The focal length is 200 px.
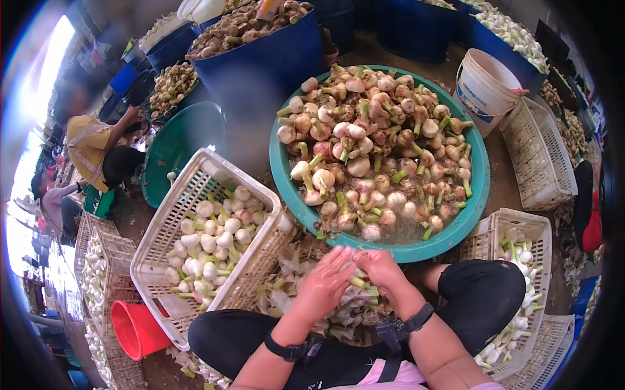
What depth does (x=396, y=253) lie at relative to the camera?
1.459 ft

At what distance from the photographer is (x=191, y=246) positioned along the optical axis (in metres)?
0.571

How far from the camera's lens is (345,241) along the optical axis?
1.537ft

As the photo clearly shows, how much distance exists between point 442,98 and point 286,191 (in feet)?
2.300

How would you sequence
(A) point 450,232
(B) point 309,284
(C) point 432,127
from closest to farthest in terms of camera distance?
1. (B) point 309,284
2. (A) point 450,232
3. (C) point 432,127

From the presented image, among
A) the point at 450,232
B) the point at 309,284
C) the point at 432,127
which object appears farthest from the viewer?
the point at 432,127

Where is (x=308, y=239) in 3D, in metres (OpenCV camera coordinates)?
(-0.002, 0.141, 0.664)

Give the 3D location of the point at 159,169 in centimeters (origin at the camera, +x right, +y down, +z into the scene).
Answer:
(-79.7, -14.8, 83.9)

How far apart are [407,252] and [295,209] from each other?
12.16 inches

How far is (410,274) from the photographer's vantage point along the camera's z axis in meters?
0.541

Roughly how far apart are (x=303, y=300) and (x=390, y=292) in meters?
0.152

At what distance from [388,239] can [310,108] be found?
17.89 inches

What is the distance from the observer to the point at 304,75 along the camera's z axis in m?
0.627

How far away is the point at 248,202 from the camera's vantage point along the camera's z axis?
27.74 inches

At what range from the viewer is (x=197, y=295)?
594mm

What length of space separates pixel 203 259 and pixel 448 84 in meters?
1.572

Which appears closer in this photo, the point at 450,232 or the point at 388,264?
the point at 388,264

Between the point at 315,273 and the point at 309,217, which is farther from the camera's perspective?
the point at 309,217

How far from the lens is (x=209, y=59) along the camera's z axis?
19.22 inches

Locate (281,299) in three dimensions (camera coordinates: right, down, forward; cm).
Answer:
(-8.8, 31.9, 56.5)

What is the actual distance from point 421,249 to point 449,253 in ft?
0.932

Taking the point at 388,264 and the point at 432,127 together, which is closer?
the point at 388,264

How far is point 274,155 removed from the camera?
584 mm
